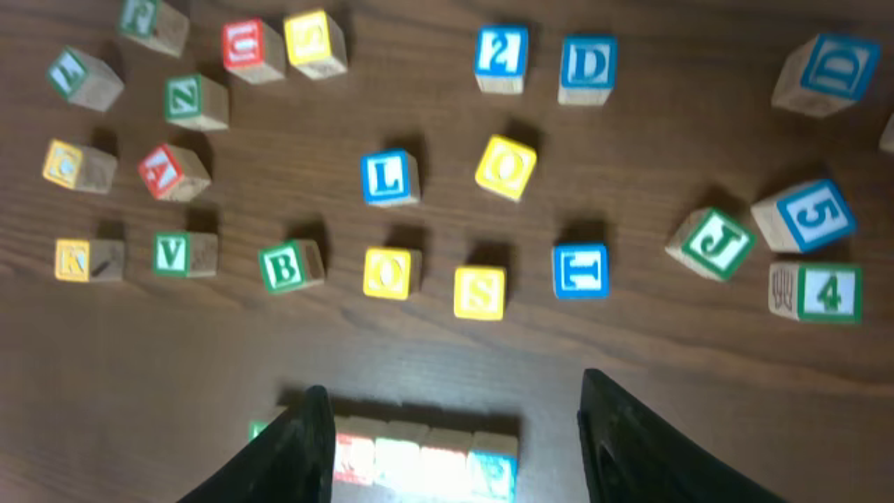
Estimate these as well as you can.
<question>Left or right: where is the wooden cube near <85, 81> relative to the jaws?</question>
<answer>Left</answer>
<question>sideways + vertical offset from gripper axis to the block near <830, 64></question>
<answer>Right 20.5 cm, up 6.1 cm</answer>
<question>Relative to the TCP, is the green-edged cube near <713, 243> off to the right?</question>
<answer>Yep</answer>
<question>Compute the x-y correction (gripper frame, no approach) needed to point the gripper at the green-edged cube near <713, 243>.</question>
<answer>Right 15.0 cm, down 3.0 cm</answer>
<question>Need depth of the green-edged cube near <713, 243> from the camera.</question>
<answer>Approx. 25.1 cm</answer>
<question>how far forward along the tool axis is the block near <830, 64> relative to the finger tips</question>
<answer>Approx. 18.8 cm</answer>
